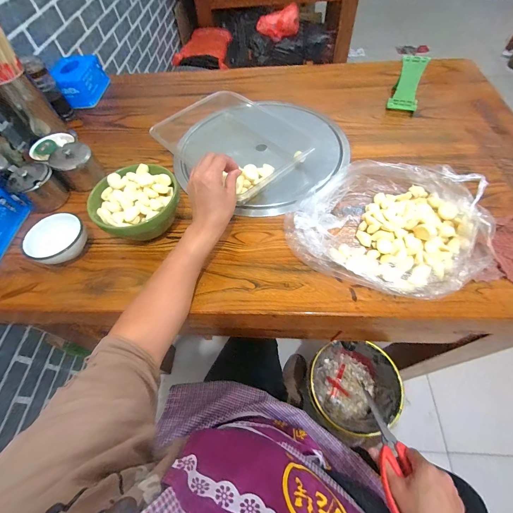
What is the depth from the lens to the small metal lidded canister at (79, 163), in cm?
57.0
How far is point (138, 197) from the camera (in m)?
0.444
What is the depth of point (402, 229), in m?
0.415
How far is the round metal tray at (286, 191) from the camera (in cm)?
61.3
